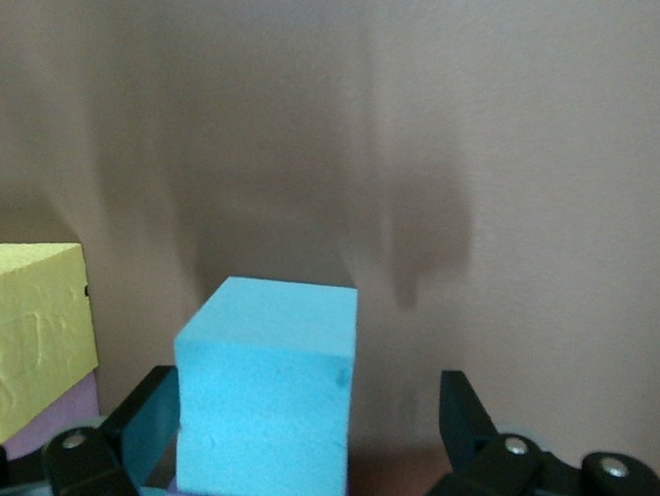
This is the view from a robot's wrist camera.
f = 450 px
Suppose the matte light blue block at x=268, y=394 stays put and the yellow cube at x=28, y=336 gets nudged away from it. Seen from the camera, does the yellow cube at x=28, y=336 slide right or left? left
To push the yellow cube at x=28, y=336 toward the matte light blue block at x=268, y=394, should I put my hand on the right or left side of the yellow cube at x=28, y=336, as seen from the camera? left
